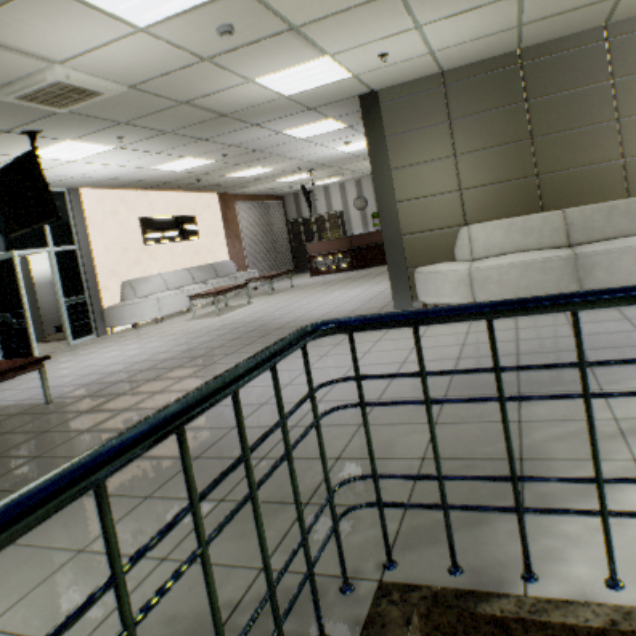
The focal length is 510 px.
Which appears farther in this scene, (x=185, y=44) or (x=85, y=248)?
(x=85, y=248)

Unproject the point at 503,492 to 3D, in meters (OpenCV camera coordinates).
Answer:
(0.85, 0.79, 2.48)

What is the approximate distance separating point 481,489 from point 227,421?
7.12 feet

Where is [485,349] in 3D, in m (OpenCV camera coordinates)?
(1.56, 0.27, 4.91)

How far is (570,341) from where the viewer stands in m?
4.70

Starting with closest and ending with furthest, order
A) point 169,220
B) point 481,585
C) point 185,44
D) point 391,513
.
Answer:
point 481,585
point 391,513
point 185,44
point 169,220

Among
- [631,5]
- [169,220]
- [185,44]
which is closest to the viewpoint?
[185,44]

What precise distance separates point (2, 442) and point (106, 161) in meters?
5.79

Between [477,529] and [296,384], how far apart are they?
274cm

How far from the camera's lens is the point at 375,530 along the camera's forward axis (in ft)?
7.69

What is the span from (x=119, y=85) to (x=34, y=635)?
499 cm

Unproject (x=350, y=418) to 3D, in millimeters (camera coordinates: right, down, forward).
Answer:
(227, 693, 3735)

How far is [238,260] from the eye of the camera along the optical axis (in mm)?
17102

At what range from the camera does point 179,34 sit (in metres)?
4.31

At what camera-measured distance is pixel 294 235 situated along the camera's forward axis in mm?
20947

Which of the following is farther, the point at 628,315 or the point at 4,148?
the point at 4,148

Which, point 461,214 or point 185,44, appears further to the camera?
point 461,214

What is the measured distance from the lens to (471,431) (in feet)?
10.5

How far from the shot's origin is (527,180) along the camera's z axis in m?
6.95

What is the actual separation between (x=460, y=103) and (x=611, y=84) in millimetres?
1829

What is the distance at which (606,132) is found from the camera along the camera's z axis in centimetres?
652

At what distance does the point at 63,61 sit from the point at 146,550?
15.9 ft

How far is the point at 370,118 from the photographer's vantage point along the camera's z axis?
7443 mm
